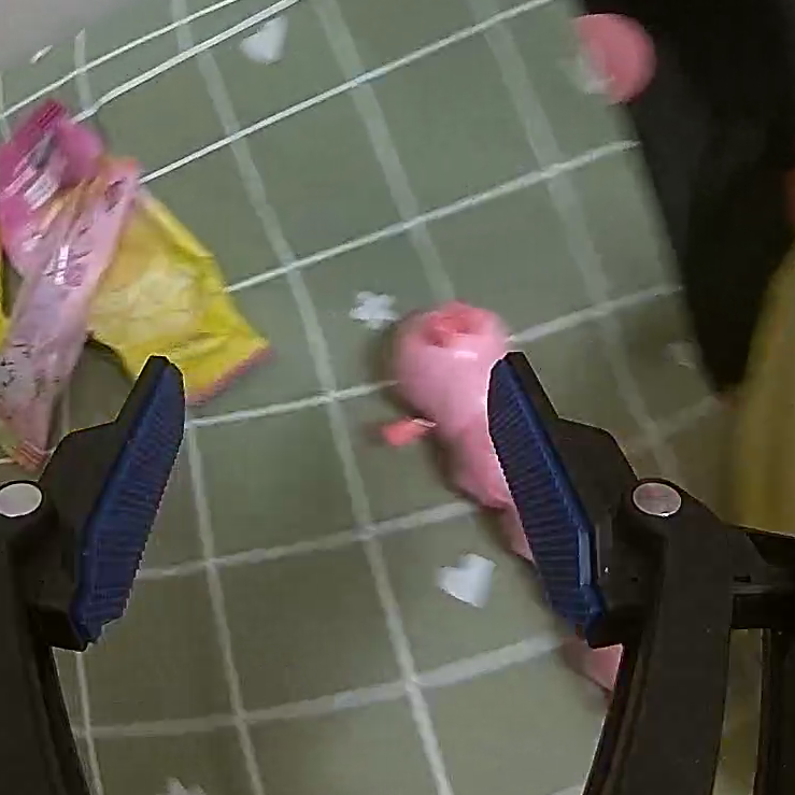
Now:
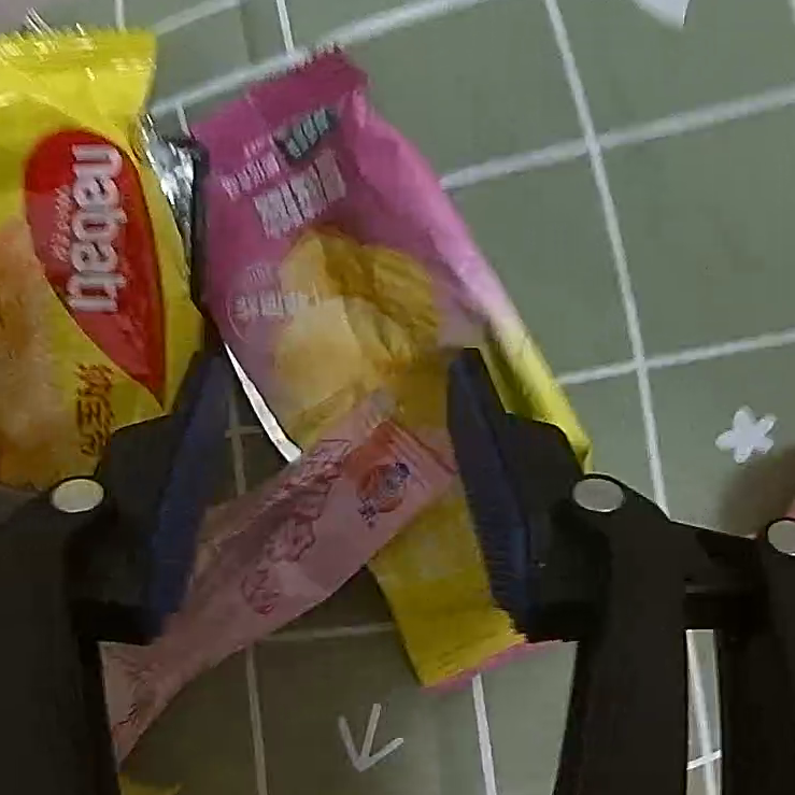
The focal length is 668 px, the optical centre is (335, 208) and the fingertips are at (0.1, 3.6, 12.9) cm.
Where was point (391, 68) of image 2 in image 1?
[121, 115]
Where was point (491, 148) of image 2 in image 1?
[180, 150]
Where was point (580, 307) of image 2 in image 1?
[244, 237]
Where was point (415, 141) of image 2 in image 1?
[133, 156]
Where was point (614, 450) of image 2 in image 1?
[281, 333]
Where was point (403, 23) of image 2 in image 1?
[137, 87]
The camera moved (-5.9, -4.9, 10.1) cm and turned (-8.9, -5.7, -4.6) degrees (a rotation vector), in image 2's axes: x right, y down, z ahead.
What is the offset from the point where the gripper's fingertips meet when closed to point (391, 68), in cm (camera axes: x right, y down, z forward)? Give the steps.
Same point in image 1: (121, 115)
Lens distortion: small
With the camera's turn undone = (121, 115) rotated by (8.9, 5.7, 4.6) degrees = (198, -5)
Shift in x = 198 − 391 = -193 px
Pixels from centre = 198 − 335 = -137 px
Depth = (focal length × move right − pixels from centre × move ahead) ÷ shift = (668 × (-5.9) − (-137) × 10.1) ÷ (-193) = (-3941.2 − (-1383.7)) ÷ (-193) = -2557.5 ÷ (-193) = 13.3 cm
Right of the camera = (x − centre x) × depth ÷ focal length = (391 − 335) × 13.3 ÷ 668 = 1.1 cm
Down from the camera = (y − centre y) × depth ÷ focal length = (68 − 208) × 13.3 ÷ 668 = -2.8 cm
From the fingertips = (right, down, depth) − fingertips = (1.1, -2.8, 13.3) − (0.1, 3.6, 12.9) = (1.0, -6.4, 0.4) cm
Is that point where the fingertips would close? no
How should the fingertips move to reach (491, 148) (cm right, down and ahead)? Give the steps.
Same point in image 1: (180, 150)
Lens distortion: small
With the camera's turn undone = (180, 150) rotated by (8.9, 5.7, 4.6) degrees = (255, 35)
Shift in x = 255 − 491 = -236 px
Pixels from centre = 255 − 335 = -80 px
Depth = (focal length × move right − pixels from centre × move ahead) ÷ shift = (668 × (-5.9) − (-80) × 10.1) ÷ (-236) = (-3941.2 − (-808)) ÷ (-236) = -3133.2 ÷ (-236) = 13.3 cm
Right of the camera = (x − centre x) × depth ÷ focal length = (491 − 335) × 13.3 ÷ 668 = 3.1 cm
Down from the camera = (y − centre y) × depth ÷ focal length = (148 − 208) × 13.3 ÷ 668 = -1.2 cm
From the fingertips = (right, down, depth) − fingertips = (3.1, -1.2, 13.3) − (0.1, 3.6, 12.9) = (3.0, -4.8, 0.4) cm
Is that point where the fingertips would close? no
